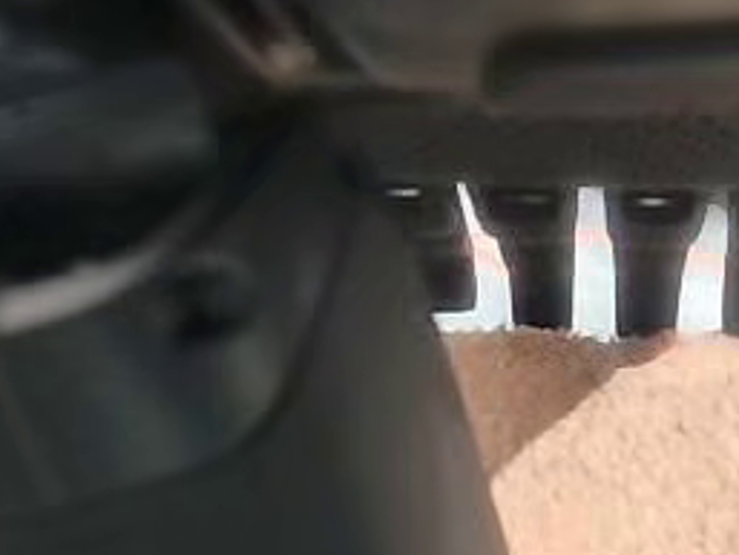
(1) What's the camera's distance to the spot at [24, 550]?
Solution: 63mm
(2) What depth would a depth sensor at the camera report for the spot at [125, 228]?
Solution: 62mm
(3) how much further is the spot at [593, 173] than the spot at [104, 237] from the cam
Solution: 24mm
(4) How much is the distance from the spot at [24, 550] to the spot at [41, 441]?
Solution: 8mm
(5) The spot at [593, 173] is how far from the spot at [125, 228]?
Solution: 45mm
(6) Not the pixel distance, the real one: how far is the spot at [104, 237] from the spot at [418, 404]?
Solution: 25mm
